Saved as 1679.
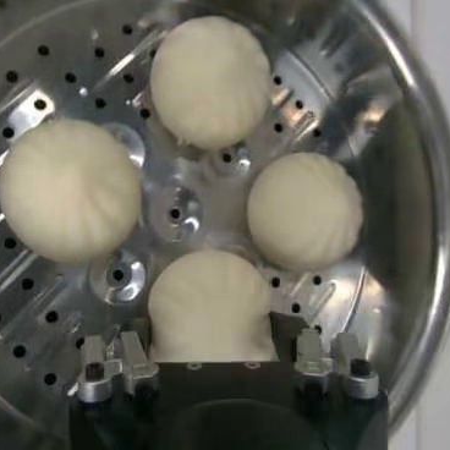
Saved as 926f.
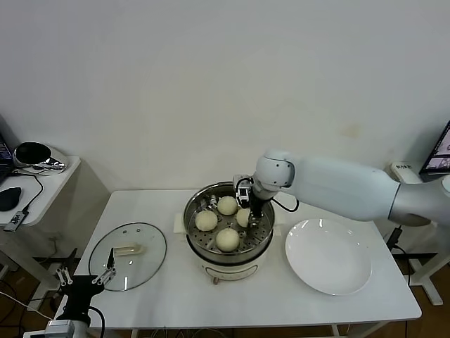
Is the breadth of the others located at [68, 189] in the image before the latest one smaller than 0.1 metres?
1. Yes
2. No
1.

